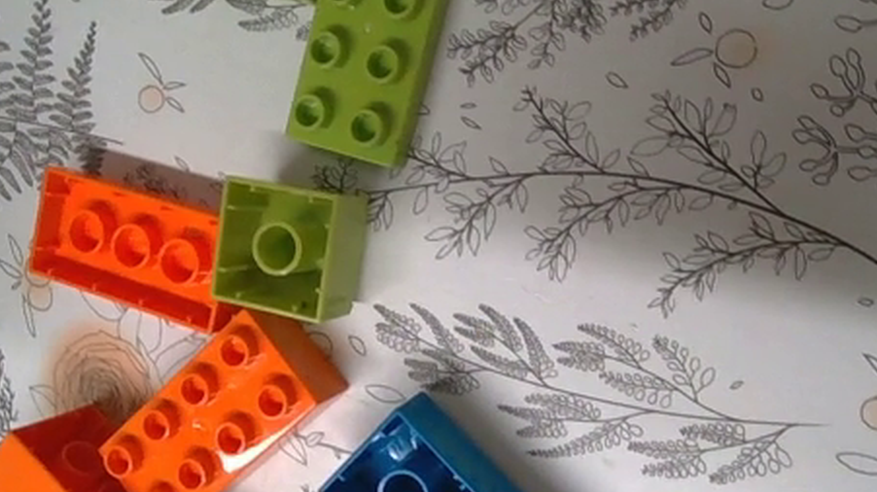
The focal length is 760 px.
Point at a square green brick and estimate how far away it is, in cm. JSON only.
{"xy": [288, 247], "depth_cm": 19.2}
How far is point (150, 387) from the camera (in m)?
0.23
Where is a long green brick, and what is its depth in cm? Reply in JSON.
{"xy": [376, 28], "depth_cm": 18.9}
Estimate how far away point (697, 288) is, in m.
0.18
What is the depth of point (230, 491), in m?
0.22
